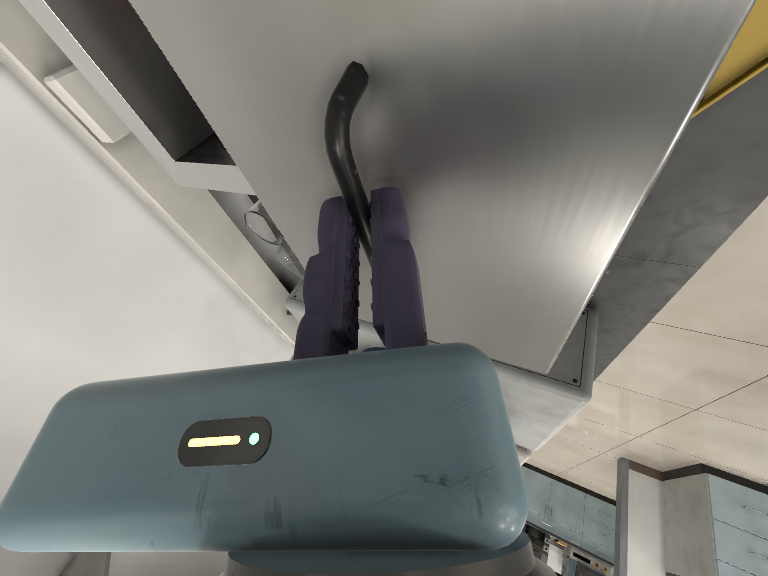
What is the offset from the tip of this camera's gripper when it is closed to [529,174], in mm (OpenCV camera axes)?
(49, -4, -23)

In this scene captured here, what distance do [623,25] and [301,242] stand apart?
0.526ft

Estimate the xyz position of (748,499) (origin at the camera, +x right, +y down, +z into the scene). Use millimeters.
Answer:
(2638, 1530, 2143)

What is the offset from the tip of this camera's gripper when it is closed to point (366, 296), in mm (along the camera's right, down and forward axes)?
(-8, 37, 90)

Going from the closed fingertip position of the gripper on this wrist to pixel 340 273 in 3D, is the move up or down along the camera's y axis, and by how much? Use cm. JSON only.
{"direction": "down", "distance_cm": 2.7}

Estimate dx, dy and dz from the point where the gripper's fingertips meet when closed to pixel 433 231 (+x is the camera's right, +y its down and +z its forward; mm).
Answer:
(25, 7, 14)

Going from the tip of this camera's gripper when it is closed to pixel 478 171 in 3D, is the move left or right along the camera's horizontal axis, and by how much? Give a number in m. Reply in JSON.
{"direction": "right", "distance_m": 0.035}

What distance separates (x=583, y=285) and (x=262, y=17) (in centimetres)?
14.3

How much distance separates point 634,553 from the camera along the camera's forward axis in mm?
2560

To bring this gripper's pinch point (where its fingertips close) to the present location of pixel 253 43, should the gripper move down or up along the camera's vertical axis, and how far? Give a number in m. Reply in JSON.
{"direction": "up", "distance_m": 0.047}

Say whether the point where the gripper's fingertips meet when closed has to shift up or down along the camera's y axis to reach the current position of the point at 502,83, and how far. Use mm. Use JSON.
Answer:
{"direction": "up", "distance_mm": 21}

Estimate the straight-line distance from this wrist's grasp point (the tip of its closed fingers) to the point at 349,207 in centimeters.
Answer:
1.5

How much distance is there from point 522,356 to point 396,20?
6.80 inches

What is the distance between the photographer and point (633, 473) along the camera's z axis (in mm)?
2874

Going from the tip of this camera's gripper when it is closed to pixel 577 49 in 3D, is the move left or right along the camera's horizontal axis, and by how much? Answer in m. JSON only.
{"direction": "right", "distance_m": 0.047}

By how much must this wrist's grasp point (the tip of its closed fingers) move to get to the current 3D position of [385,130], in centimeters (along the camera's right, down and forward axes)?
(0.5, -2.2, -1.5)

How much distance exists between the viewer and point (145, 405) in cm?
6.4

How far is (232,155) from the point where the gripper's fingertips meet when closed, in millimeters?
83

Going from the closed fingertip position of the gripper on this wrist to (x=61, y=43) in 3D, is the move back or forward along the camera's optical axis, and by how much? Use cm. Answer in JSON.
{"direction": "forward", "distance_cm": 9.4}

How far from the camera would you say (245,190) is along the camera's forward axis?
0.256 m
